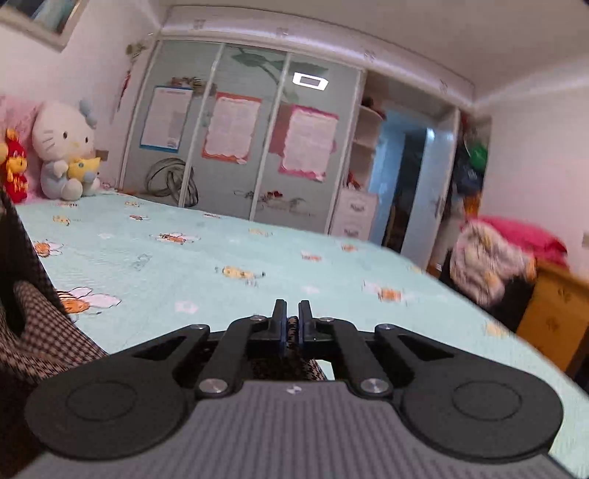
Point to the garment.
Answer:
(48, 332)

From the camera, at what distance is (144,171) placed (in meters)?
2.239

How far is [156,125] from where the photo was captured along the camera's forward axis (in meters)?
2.156

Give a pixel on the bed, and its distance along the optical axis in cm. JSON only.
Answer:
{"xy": [221, 251], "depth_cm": 91.4}

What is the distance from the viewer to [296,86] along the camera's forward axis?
219.3 centimetres

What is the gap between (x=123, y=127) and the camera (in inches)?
79.75

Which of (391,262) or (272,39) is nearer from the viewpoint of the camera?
(391,262)

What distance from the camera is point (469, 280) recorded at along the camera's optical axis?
4.417 feet

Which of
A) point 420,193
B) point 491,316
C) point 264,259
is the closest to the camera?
point 264,259

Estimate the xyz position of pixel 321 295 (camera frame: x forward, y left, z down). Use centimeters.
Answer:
(73.4, -6.7, 14.6)

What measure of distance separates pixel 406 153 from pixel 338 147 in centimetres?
280.2

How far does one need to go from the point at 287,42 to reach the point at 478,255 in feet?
7.718

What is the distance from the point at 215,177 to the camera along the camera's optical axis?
2323 millimetres

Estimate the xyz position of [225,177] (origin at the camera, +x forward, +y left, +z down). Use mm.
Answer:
(2331, 631, -560)

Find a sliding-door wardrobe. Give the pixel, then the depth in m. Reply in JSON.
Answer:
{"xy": [239, 140], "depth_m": 2.270}

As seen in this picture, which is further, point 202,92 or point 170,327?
point 202,92

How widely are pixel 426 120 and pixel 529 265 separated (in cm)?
246.3

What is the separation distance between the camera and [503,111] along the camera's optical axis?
1.823m

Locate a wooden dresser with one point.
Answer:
(556, 317)

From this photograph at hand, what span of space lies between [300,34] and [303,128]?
974 millimetres

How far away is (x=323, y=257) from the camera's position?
111.5cm
